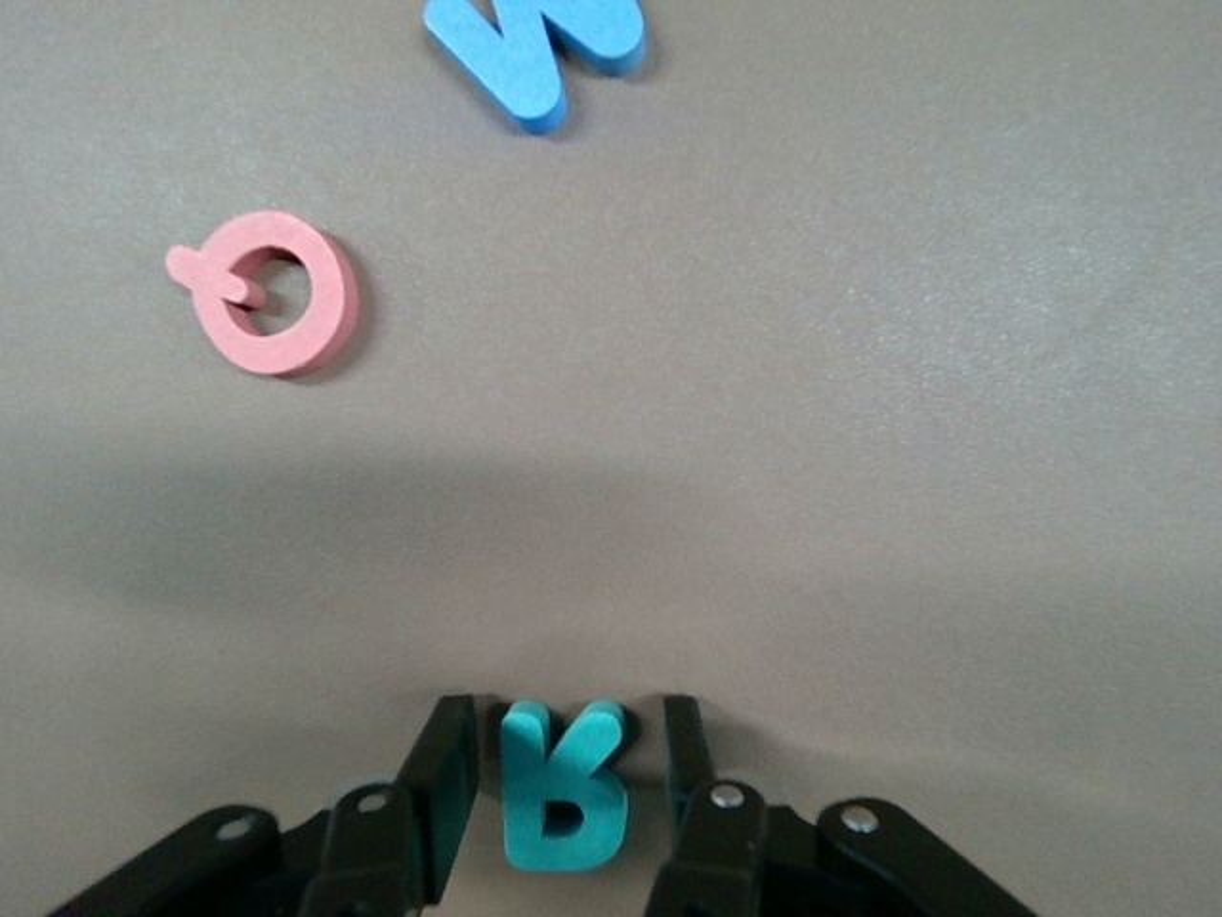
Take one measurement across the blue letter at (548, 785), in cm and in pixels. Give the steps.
Actual size ≈ 2.4 cm
Endpoints: (502, 787), (620, 783)
Size in pixels = √((620 − 502)² + (787 − 783)²) = 118 px
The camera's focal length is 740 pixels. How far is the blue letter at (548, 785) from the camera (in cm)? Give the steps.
Distance from the camera = focal length × actual size ÷ size in pixels = 740 × 2.4 ÷ 118 = 15.1 cm
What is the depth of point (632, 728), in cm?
15.7
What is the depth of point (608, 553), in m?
0.15
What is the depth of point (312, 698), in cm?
16.3
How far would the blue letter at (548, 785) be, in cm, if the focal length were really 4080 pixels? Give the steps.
Distance from the camera = focal length × actual size ÷ size in pixels = 4080 × 2.4 ÷ 118 = 83.0 cm
